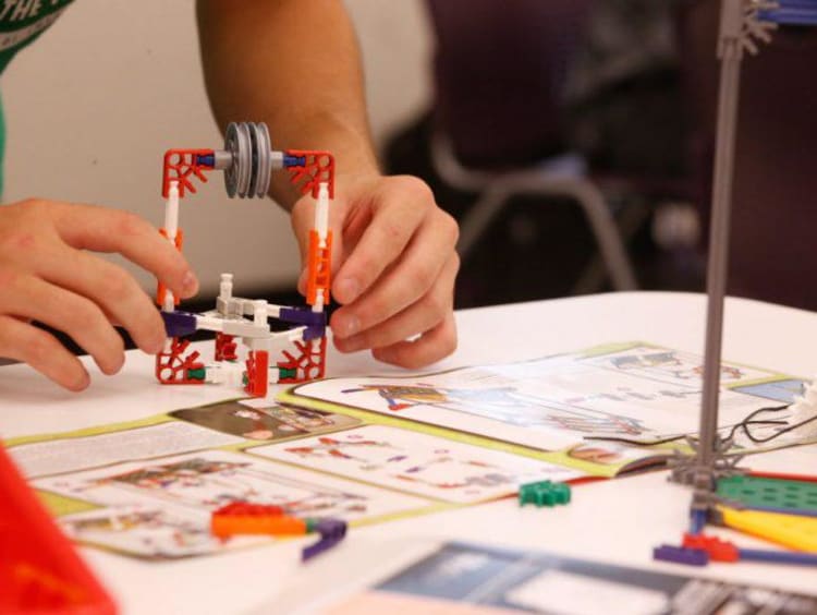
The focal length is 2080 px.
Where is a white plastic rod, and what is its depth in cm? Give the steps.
Location: (322, 214)
Opposite edges: (321, 246), (322, 181)
Size in the image = √((322 - 321)² + (246 - 181)²) = 65 px
Real size ≈ 3.3 cm
Distance from the camera = focal length · real size / size in the image = 2080 · 3.3 / 65 = 105.6 cm
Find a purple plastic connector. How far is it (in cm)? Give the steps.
Location: (681, 555)
Opposite edges: (653, 551), (708, 558)
Size in the image = √((708 - 653)² + (558 - 551)²) = 55 px
Real size ≈ 2.2 cm
Distance from the camera = focal length · real size / size in the image = 2080 · 2.2 / 55 = 83.2 cm
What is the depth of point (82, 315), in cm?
97.7
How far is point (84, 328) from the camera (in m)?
0.981
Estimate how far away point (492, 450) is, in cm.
93.3
